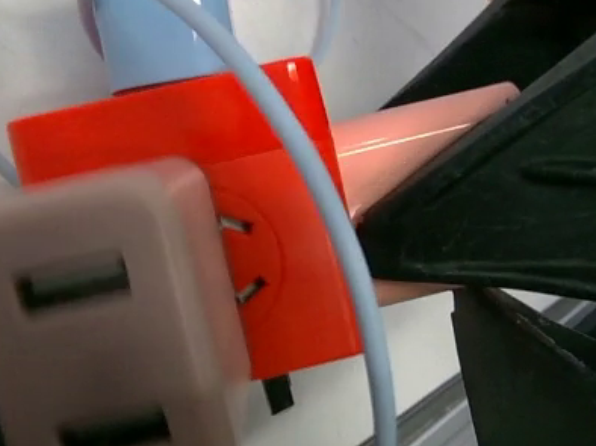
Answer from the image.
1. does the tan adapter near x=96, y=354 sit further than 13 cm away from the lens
No.
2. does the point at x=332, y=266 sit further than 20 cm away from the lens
No.
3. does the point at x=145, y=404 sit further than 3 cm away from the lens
Yes.
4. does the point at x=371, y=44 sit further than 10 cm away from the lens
Yes.
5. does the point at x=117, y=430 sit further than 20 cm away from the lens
No.
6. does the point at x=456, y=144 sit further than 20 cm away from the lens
No.
